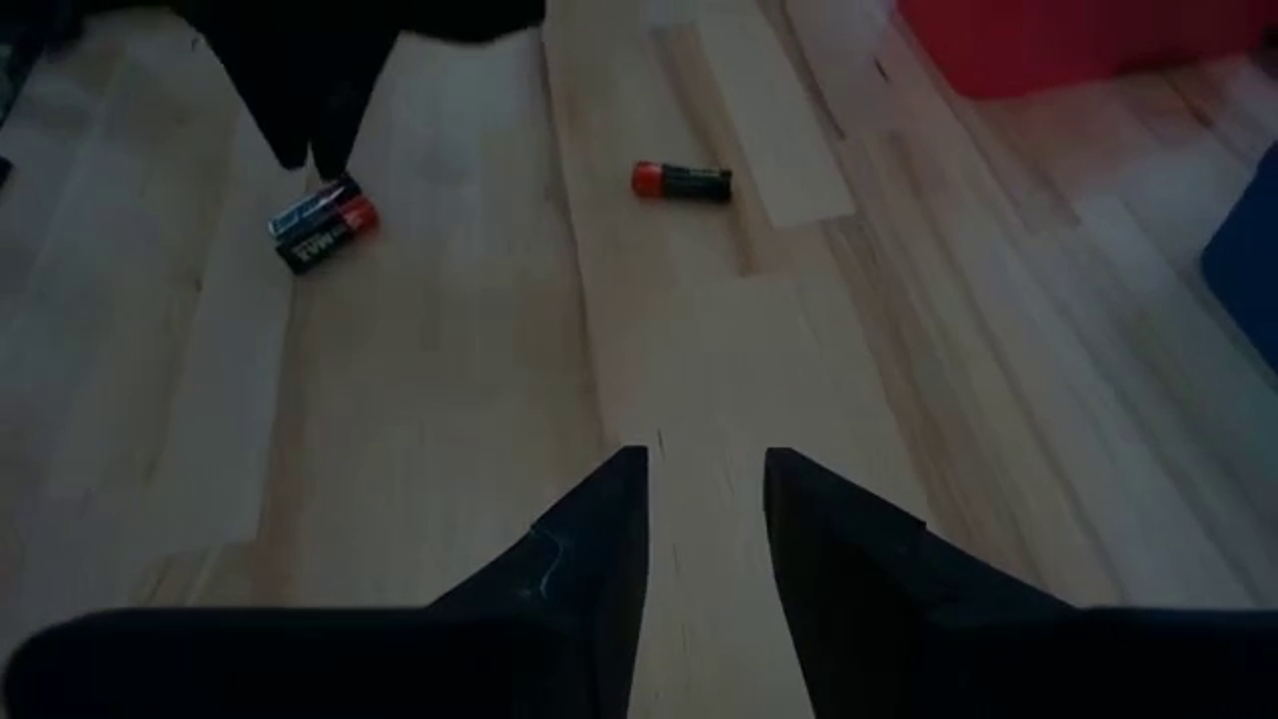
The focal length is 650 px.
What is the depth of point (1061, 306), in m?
0.272
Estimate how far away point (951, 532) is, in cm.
22.7
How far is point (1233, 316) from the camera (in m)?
0.263
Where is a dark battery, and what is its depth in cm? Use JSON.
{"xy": [340, 222], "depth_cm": 31.3}
